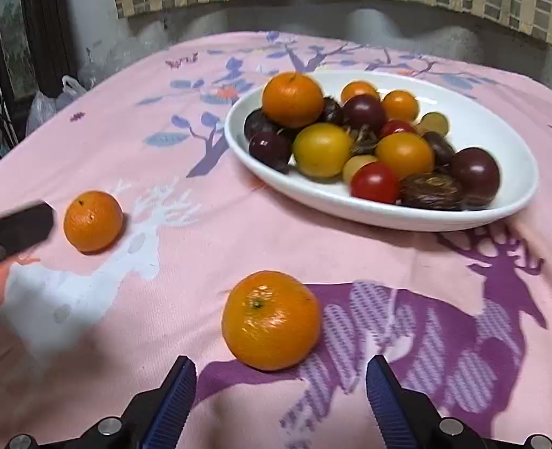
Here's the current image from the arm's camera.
Input: Tell me how far into the scene the spot at pixel (x=117, y=296) sits, measured from the camera. Answer in mm. Digits only.
Output: 173
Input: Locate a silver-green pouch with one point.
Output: Can't see any silver-green pouch.
Input: How far back from the lens is the pink deer-print cloth located at (x=548, y=368), in mm? Digits only.
Output: 117
Input: What distance separates the spot at pixel (x=182, y=204) from the camera, in mm? Digits only.
Output: 227
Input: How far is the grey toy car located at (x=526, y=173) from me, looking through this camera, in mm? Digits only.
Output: Not visible.
